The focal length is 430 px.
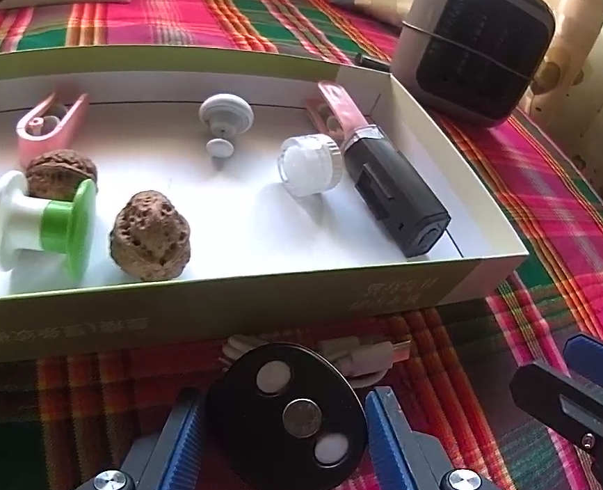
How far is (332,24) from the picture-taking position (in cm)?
42.4

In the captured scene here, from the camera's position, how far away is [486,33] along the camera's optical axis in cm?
27.6

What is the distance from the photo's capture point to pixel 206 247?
0.163 metres

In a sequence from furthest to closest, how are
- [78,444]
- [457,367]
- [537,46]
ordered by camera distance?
[537,46] > [457,367] > [78,444]

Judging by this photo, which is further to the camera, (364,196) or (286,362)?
(364,196)

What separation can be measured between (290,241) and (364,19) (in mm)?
413

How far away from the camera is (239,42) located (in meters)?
0.308

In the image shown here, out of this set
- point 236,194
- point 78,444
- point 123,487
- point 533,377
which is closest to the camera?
point 123,487

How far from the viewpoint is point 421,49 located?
292 mm

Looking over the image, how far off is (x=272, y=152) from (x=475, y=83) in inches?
7.66

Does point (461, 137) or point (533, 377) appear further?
point (461, 137)

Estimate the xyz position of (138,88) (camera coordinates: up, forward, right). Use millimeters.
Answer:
(84, 203, -84)

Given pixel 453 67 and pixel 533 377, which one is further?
pixel 453 67

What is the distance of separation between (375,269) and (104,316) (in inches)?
3.26

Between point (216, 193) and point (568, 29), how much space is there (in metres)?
0.485

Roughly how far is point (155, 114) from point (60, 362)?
14.0 cm

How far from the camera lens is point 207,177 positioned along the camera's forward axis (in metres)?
0.189

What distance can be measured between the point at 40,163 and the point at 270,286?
0.099 metres

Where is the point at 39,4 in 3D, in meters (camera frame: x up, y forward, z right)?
(0.220, 0.284, -0.225)

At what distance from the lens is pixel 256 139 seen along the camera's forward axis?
219 millimetres

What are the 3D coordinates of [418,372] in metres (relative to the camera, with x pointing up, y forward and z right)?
(-0.049, 0.159, 0.046)

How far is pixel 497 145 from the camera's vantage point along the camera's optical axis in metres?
0.341

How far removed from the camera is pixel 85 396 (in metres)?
0.112
